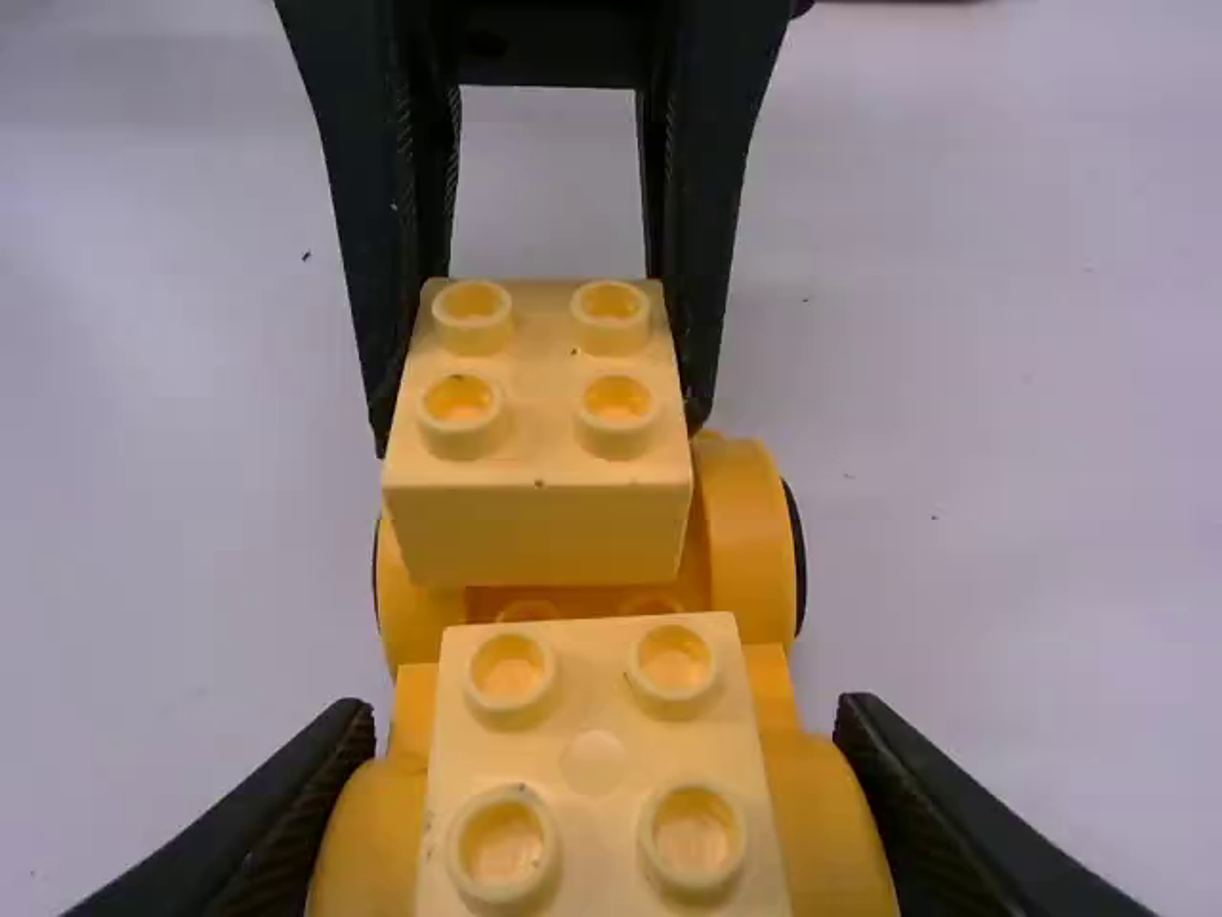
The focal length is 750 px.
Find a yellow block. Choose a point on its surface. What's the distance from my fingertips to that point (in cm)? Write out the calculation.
Where the fingertips would meet: pixel (618, 742), depth ~ 9.5 cm
Yellow block: pixel (537, 469), depth ~ 8.0 cm
Forward = object depth - fingertip depth = 8.0 - 9.5 = -1.5 cm
Right of the fingertips ~ -0.9 cm
Down from the fingertips ~ -3.5 cm
Total distance = sqrt(forward**2 + right**2 + down**2) = sqrt((-1.5)**2 + (-0.9)**2 + (-3.5)**2) = 3.9 cm
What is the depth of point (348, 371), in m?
0.172
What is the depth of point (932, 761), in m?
0.077
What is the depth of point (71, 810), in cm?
10.6
